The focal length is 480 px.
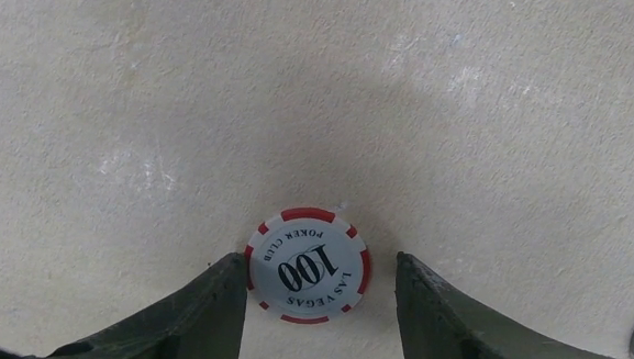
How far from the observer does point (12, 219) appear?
0.489ft

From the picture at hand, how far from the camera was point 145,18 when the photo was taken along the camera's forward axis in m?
0.130

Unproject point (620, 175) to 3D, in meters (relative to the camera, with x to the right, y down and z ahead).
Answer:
(0.091, -0.001, 0.141)

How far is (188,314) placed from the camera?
3.58 inches

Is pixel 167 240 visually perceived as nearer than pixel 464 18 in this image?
No

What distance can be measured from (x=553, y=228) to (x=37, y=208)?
0.160 meters

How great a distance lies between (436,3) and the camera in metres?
0.127

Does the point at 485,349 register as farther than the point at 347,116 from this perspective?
No

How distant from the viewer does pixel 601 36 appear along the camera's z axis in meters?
0.129

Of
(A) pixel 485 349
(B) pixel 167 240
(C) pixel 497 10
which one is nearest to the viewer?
(A) pixel 485 349

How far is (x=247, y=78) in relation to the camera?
0.134 meters

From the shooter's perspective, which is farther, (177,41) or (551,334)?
(551,334)

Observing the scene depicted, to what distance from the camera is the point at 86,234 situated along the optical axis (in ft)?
0.493

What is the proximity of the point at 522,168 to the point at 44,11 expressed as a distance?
0.465ft

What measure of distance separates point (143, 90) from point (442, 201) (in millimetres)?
93

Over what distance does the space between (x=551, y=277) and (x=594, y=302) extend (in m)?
0.019

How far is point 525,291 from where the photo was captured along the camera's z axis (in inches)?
6.04

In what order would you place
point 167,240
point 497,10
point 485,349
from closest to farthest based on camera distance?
point 485,349 → point 497,10 → point 167,240

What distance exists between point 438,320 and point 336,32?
0.262 ft

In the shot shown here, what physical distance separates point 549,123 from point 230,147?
0.306 feet

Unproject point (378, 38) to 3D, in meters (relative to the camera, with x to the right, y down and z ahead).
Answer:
(0.017, -0.038, 0.130)

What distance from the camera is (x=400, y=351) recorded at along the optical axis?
0.161 meters

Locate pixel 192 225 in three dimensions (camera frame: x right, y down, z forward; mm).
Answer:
(-38, 14, 148)
